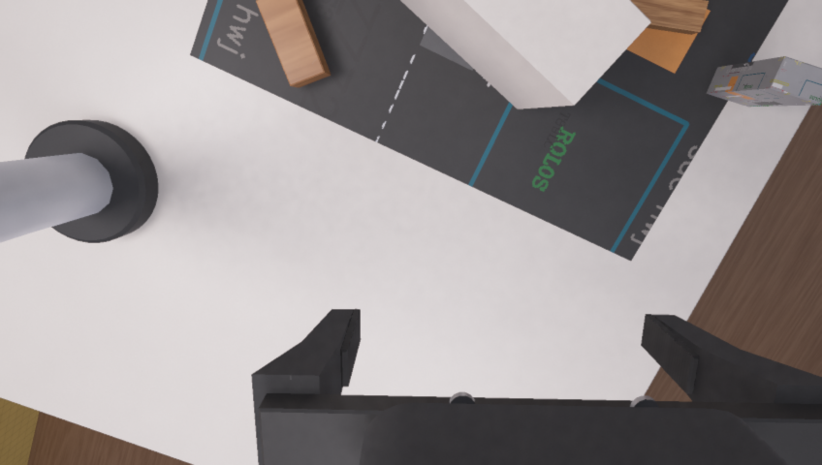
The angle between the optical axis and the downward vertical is 14 deg.
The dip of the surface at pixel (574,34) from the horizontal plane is 0 deg.
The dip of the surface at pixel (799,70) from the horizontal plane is 0 deg.
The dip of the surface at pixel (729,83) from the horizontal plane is 90 deg.
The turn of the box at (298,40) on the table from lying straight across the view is 70 deg.
